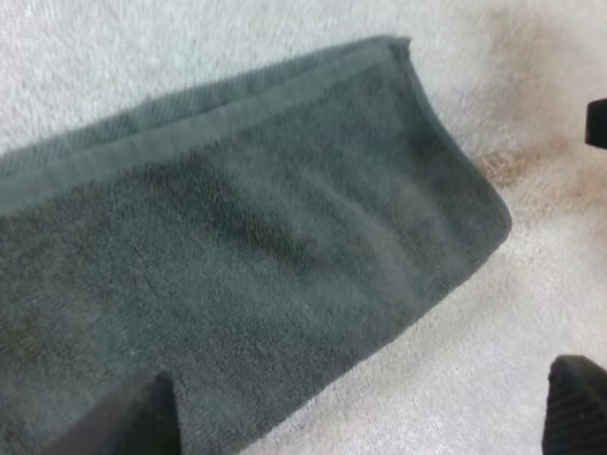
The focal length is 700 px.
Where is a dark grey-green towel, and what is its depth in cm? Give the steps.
Location: (244, 233)
Opposite edges: (151, 102), (271, 426)
Size in pixels = √((271 − 151)² + (426 − 102)²) = 346 px
Real size ≈ 15.5 cm
Depth = focal length × real size / size in pixels = 700 × 15.5 / 346 = 31.4 cm
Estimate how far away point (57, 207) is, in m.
0.278
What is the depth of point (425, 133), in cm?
41.9
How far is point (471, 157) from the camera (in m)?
0.448
